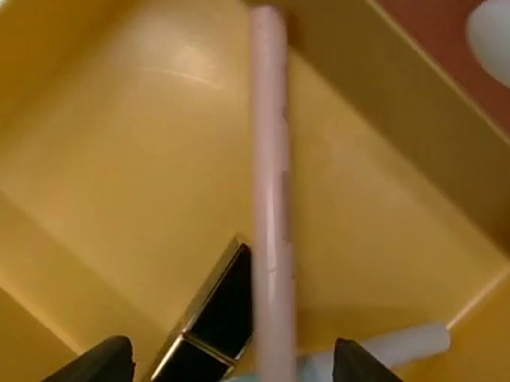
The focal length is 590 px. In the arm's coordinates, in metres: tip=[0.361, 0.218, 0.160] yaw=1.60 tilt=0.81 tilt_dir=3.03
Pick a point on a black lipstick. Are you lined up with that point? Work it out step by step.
Black lipstick: pixel (211, 322)
Where the gripper would land, going straight down: (215, 319)
Gap right in the picture ≈ -0.001 m
Gap up in the picture ≈ -0.001 m
Picture right, in the arm's axes = (cos(yaw), sin(yaw)) = (cos(1.60), sin(1.60)) = (-0.029, 1.000)
Picture up, in the arm's axes = (-sin(yaw), cos(yaw)) = (-1.000, -0.029)
Move = gap right × picture right + gap up × picture up = -0.001 × (-0.029, 1.000) + (-0.001) × (-1.000, -0.029) = (0.001, -0.001) m
New position = tip + move = (0.361, 0.218) + (0.001, -0.001) = (0.362, 0.217) m
Distance to move = √(0.001² + (-0.001)²) = 0.001 m
Lined up (within 0.02 m)? 0.001 < 0.02, so yes
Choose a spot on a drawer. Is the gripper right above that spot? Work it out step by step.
Drawer: pixel (82, 174)
Where the gripper would land, going straight down: (215, 319)
Gap right in the picture ≈ -0.046 m
Gap up in the picture ≈ 0.050 m
Picture right, in the arm's axes = (cos(yaw), sin(yaw)) = (cos(1.60), sin(1.60)) = (-0.029, 1.000)
Picture up, in the arm's axes = (-sin(yaw), cos(yaw)) = (-1.000, -0.029)
Move = gap right × picture right + gap up × picture up = -0.046 × (-0.029, 1.000) + 0.050 × (-1.000, -0.029) = (-0.049, -0.047) m
New position = tip + move = (0.361, 0.218) + (-0.049, -0.047) = (0.312, 0.171) m
Distance to move = √((-0.049)² + (-0.047)²) = 0.068 m
Lined up (within 0.02 m)? 0.068 ≥ 0.02, so no
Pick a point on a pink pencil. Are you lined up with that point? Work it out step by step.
Pink pencil: pixel (273, 219)
Where the gripper would land, going straight down: (215, 319)
Gap right in the picture ≈ 0.019 m
Gap up in the picture ≈ 0.033 m
Picture right, in the arm's axes = (cos(yaw), sin(yaw)) = (cos(1.60), sin(1.60)) = (-0.029, 1.000)
Picture up, in the arm's axes = (-sin(yaw), cos(yaw)) = (-1.000, -0.029)
Move = gap right × picture right + gap up × picture up = 0.019 × (-0.029, 1.000) + 0.033 × (-1.000, -0.029) = (-0.034, 0.018) m
New position = tip + move = (0.361, 0.218) + (-0.034, 0.018) = (0.327, 0.236) m
Distance to move = √((-0.034)² + 0.018²) = 0.038 m
Lined up (within 0.02 m)? 0.038 ≥ 0.02, so no
